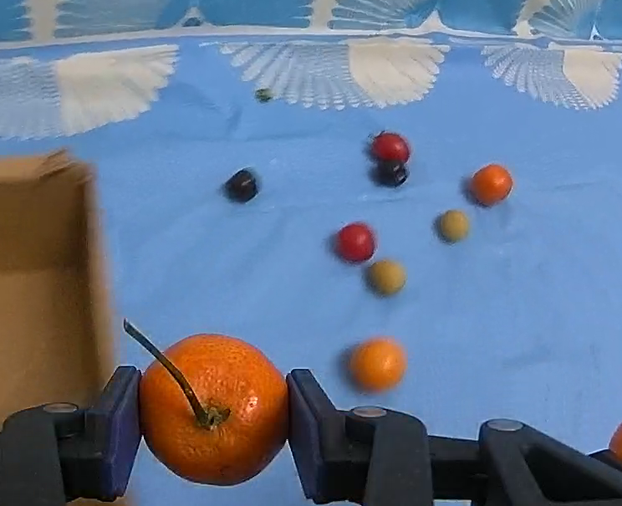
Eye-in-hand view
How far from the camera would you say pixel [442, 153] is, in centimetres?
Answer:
That's 59.3 centimeters.
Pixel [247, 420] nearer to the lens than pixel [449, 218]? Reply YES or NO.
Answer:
YES
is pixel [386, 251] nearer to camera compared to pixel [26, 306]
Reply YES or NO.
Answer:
NO
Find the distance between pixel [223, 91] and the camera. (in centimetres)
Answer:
The depth is 57.5 centimeters.
